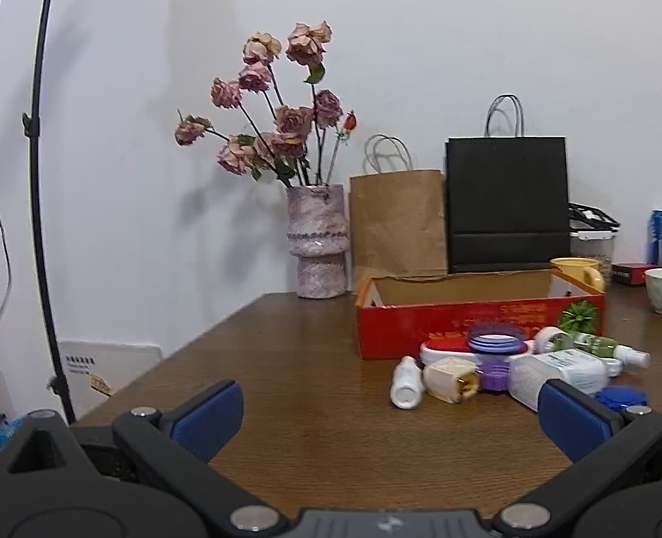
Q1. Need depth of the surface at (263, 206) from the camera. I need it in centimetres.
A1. 111.8 centimetres

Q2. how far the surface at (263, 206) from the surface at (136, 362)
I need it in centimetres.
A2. 60.7 centimetres

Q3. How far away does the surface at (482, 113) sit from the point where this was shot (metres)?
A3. 0.976 metres

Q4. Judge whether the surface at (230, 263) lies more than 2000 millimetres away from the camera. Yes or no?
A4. No

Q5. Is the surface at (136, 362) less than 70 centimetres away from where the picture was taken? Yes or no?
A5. No

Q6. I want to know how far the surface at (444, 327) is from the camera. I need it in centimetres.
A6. 57.2 centimetres

